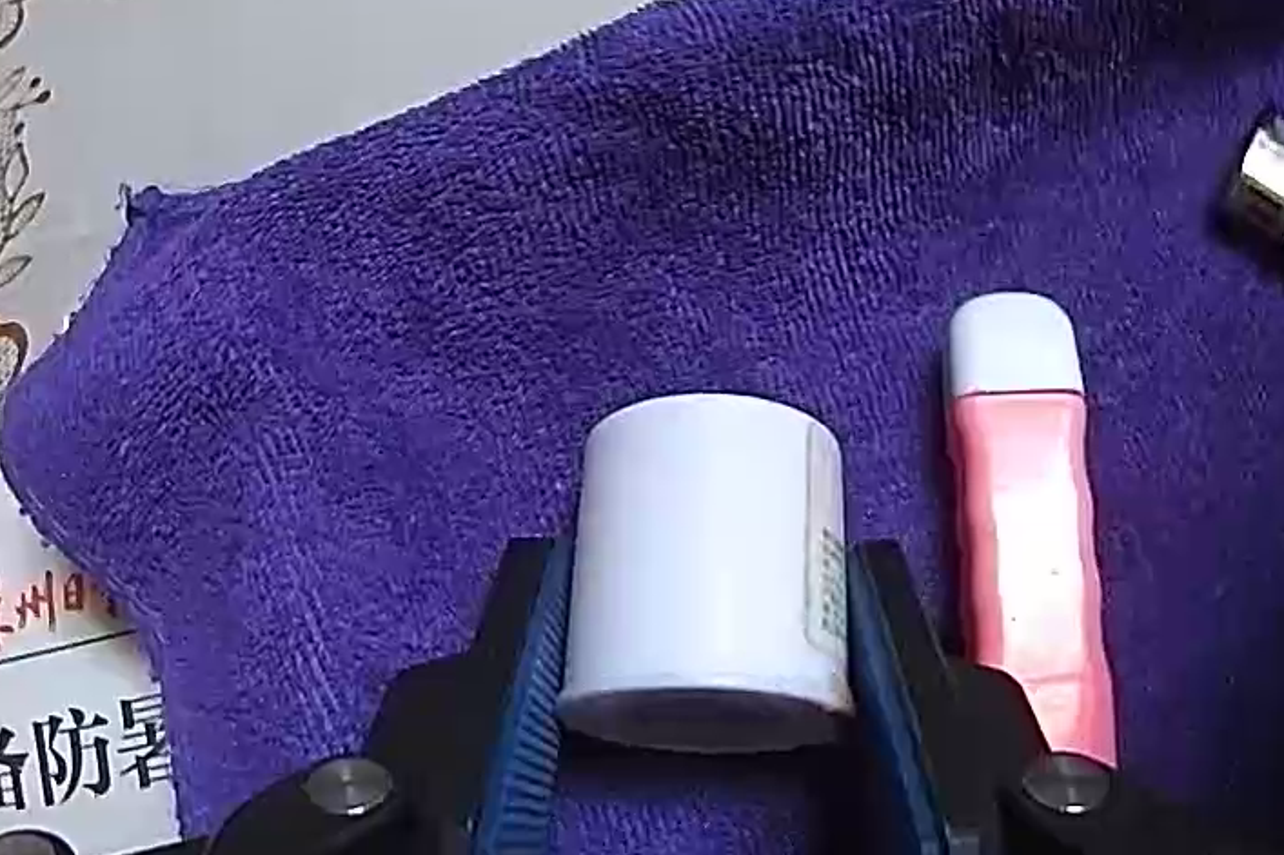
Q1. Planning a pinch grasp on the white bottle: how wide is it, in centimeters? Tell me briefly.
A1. I'd estimate 2.8 centimeters.

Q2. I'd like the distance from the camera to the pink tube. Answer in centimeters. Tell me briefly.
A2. 12.0 centimeters.

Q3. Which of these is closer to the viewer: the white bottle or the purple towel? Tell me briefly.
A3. That's the white bottle.

